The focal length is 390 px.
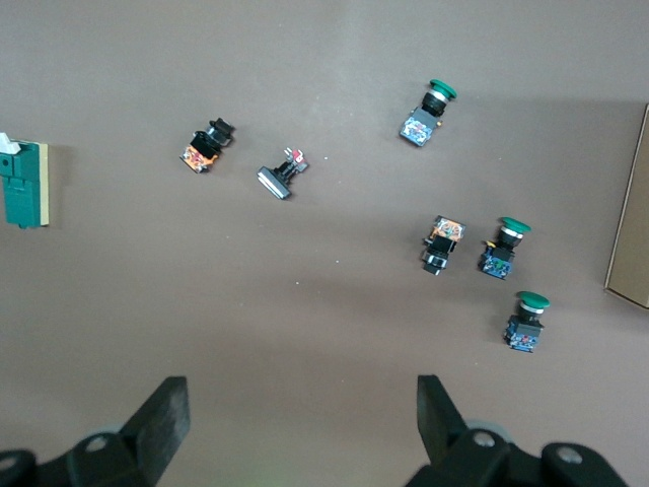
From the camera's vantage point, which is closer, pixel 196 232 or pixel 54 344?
pixel 196 232

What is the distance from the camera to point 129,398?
25.49 inches

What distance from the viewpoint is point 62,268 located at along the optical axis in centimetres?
60.7

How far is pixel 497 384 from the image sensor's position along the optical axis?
58.3cm

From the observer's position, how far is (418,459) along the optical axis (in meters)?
0.622

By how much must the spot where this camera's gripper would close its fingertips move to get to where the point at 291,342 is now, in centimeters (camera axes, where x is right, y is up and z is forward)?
(-4.4, -8.9, 43.5)

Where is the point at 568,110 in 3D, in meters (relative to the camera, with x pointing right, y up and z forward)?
(0.308, 0.172, 0.497)

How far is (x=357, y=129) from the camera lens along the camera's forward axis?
1.720 ft

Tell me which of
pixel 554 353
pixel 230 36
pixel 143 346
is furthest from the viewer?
pixel 143 346

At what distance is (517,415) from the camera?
591 millimetres

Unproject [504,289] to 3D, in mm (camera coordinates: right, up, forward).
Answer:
(250, -63, 552)

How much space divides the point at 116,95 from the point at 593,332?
75.2 centimetres

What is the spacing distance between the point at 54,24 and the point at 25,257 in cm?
34.3

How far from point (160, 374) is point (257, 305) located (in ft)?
0.678

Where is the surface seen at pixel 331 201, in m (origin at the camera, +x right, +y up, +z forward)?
(0.005, 0.061, 0.548)

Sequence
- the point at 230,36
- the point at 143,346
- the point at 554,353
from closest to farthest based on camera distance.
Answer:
the point at 230,36
the point at 554,353
the point at 143,346

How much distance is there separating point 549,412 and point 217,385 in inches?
20.17

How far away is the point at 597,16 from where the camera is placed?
1.550 feet

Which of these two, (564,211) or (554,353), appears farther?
(554,353)

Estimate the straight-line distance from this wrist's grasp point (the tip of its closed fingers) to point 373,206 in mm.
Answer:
404

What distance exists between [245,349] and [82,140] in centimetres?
38.9

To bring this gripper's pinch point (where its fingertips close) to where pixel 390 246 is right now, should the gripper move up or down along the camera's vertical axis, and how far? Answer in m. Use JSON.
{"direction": "up", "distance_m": 0.058}

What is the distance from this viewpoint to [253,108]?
0.530m

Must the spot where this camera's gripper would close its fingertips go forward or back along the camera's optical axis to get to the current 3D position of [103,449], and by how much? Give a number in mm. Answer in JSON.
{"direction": "back", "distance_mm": 62}

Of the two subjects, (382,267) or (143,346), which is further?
(143,346)

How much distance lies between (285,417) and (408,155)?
1.462ft

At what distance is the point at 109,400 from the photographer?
65.2 cm
